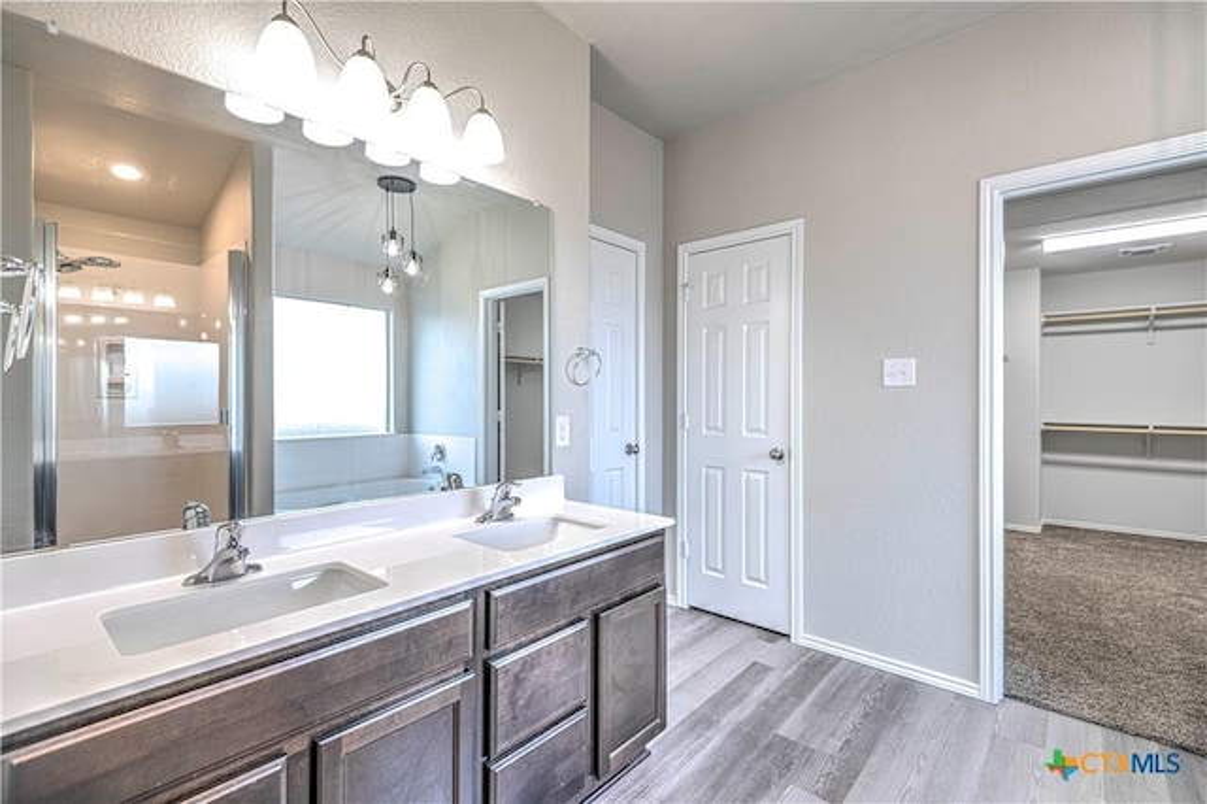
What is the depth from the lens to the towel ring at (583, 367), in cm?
232.0
